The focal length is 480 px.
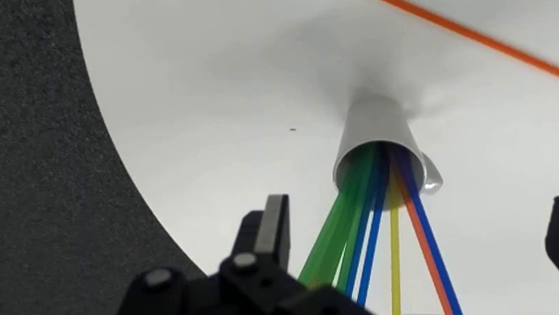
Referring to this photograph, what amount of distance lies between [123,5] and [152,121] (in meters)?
0.134

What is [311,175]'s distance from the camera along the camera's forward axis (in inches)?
22.85

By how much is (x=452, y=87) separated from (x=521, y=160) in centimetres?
13.1

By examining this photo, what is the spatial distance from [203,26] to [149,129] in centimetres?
15.0

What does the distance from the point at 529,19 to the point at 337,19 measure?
0.184 metres

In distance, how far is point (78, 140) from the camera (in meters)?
1.559

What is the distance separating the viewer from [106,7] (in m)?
0.491

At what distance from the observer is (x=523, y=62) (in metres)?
0.461

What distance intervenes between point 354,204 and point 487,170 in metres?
0.209

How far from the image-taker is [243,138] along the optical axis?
56.1cm

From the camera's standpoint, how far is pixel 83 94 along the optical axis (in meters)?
1.458

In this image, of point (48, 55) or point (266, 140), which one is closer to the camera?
point (266, 140)

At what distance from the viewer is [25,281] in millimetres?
2023

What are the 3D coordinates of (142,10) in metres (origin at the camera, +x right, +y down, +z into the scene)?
(-0.134, -0.147, 0.486)

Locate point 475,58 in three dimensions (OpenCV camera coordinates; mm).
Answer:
(200, -100, 467)

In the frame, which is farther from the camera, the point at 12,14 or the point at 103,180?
the point at 103,180

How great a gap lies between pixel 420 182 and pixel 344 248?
0.325 feet

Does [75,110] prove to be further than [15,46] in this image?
Yes

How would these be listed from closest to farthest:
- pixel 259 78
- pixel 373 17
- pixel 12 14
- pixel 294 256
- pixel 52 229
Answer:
1. pixel 373 17
2. pixel 259 78
3. pixel 294 256
4. pixel 12 14
5. pixel 52 229

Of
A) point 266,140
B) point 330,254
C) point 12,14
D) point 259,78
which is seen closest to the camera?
point 330,254

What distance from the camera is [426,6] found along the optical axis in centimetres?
44.3

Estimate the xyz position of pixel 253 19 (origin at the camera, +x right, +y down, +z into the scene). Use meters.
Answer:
(-0.025, -0.137, 0.476)

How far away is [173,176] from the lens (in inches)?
23.98
